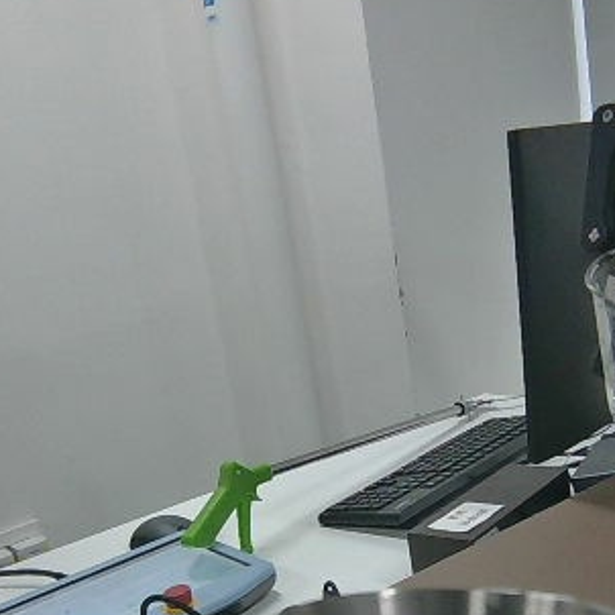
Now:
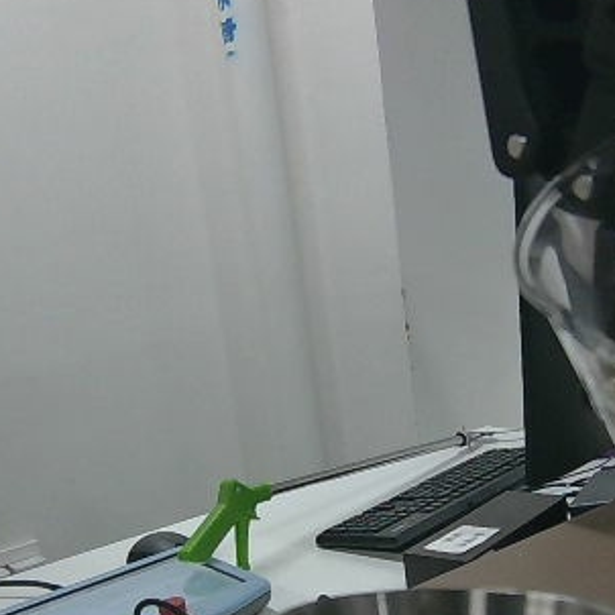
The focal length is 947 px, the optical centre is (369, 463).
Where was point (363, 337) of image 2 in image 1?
[357, 304]
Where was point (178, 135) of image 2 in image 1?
[161, 104]
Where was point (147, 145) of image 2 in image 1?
[130, 116]
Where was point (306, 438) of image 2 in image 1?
[303, 409]
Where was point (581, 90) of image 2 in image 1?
moved
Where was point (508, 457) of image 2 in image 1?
[508, 426]
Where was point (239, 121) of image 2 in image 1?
[223, 88]
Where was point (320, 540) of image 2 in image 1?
[322, 519]
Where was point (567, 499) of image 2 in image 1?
[569, 471]
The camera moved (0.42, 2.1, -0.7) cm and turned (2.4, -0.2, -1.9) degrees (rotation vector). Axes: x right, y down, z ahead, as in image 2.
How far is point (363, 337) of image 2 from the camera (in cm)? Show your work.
Match in image 1: (357, 304)
Lens distortion: small
Corrected for the turn = (357, 304) rotated by (-2.4, 0.2, 1.9) degrees = (365, 344)
Disparity in y = 344 - 337 = 7 px, too small to triangulate
Depth ≈ 253.0 cm
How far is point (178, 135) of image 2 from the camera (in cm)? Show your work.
Match in image 1: (161, 104)
Lens distortion: small
Corrected for the turn = (161, 104) rotated by (-2.4, 0.2, 1.9) degrees = (179, 142)
Disparity in y = 142 - 135 = 7 px, too small to triangulate
Depth ≈ 270.8 cm
